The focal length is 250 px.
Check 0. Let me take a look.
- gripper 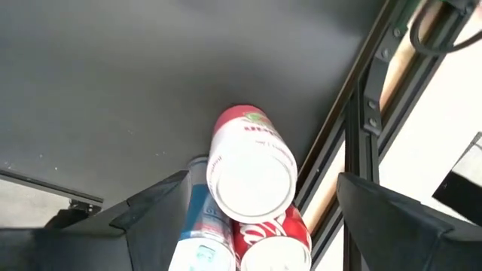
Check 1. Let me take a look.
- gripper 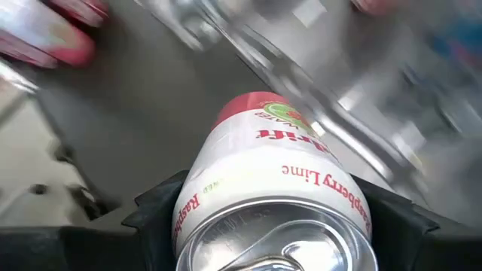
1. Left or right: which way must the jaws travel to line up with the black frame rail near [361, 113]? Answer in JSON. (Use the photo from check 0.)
{"answer": "right"}
